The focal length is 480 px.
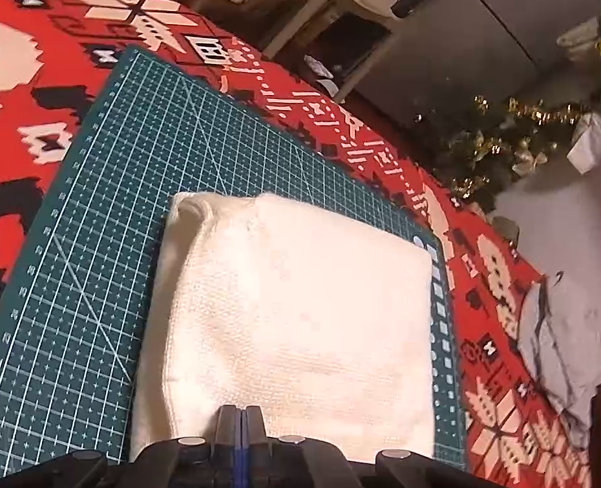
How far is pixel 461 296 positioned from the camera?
1.361ft

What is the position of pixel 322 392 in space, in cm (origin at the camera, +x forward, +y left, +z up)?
(18.2, -0.9, -5.8)

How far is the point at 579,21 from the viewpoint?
141.1 cm

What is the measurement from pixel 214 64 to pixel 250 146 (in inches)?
3.31

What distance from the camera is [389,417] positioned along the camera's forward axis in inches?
7.75

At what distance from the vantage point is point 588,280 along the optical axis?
50.36 inches

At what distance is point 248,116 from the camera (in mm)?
328

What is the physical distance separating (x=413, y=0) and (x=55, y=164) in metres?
1.649

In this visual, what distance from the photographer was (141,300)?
199 mm

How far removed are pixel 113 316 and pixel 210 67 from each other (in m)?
0.220

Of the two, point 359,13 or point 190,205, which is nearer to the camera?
point 190,205

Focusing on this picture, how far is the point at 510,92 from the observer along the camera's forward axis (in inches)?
67.48

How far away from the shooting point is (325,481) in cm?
8.1

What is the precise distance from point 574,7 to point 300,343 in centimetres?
181.1

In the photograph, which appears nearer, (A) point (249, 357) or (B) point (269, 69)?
(A) point (249, 357)

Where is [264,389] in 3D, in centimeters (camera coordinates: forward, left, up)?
(16.9, 1.3, -5.3)

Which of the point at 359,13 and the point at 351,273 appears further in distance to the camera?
the point at 359,13

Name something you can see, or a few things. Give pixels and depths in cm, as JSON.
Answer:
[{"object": "folded white garment", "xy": [297, 322], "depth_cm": 18.4}, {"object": "green cutting mat", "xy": [84, 271], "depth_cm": 18.7}]
